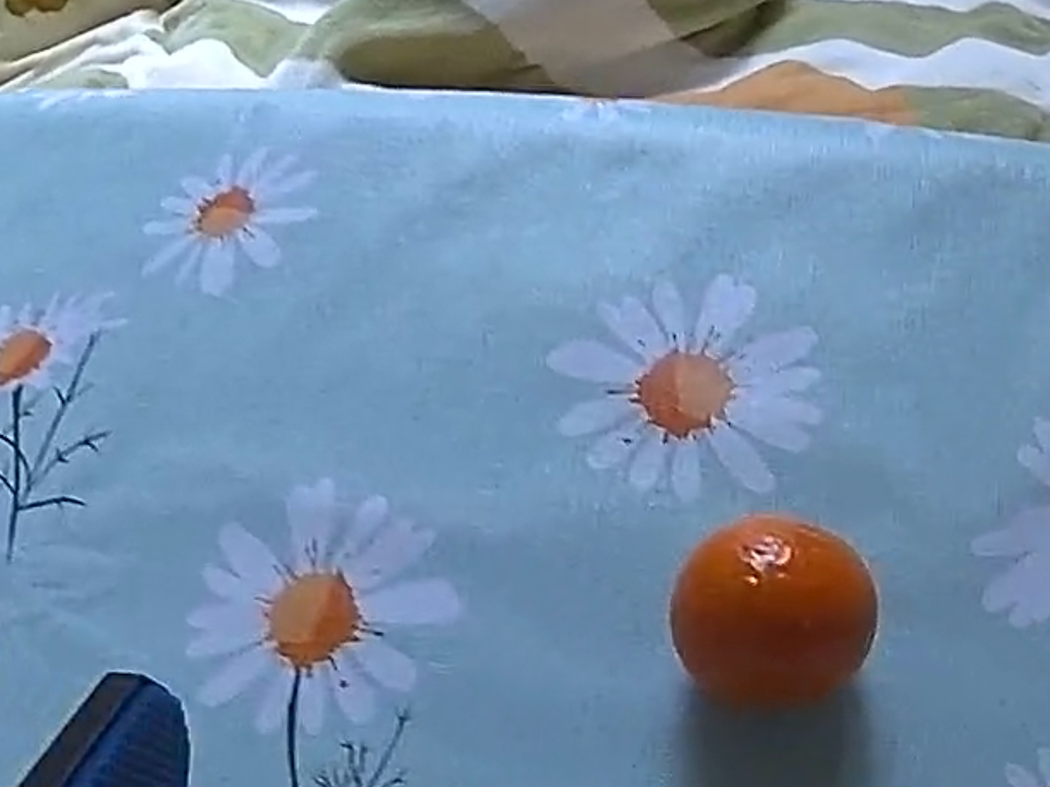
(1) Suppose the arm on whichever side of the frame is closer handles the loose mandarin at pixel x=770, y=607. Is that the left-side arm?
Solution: No.
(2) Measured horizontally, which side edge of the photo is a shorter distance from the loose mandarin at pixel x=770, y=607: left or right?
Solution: Right.
